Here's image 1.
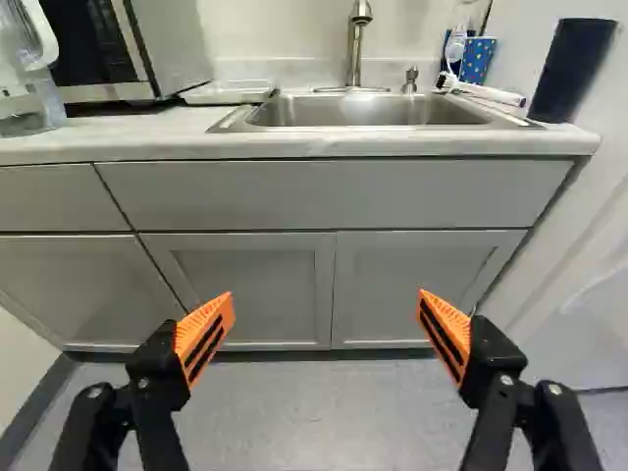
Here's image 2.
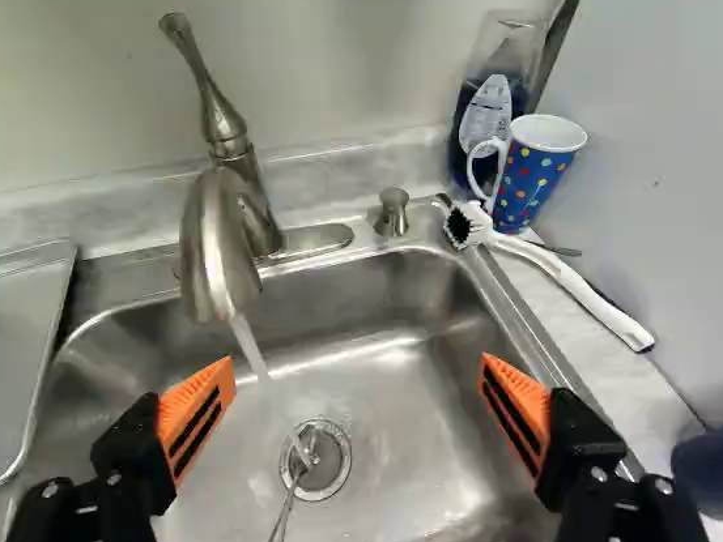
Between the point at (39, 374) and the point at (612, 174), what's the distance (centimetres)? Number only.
68.2
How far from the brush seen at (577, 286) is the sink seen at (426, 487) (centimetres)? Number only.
35.0
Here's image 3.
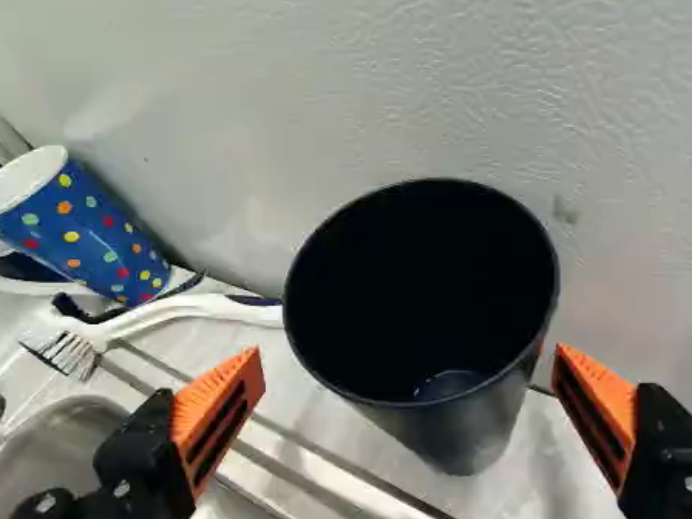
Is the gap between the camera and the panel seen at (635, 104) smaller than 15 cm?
Yep.
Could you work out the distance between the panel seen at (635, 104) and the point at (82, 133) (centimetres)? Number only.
35.4
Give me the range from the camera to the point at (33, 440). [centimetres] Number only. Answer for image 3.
36.5
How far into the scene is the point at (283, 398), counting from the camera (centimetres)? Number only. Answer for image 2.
51.9
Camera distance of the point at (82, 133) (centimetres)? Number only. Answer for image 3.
31.0
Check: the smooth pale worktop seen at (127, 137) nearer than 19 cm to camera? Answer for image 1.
Nope.
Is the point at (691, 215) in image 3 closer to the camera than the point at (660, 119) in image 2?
Yep.
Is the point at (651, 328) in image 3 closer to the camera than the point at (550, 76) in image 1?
Yep.
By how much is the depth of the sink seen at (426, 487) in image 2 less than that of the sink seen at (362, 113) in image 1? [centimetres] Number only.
34.4
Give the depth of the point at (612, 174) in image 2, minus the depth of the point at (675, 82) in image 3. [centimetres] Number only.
29.8
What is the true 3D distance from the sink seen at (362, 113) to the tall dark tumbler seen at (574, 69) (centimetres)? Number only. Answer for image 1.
51.8
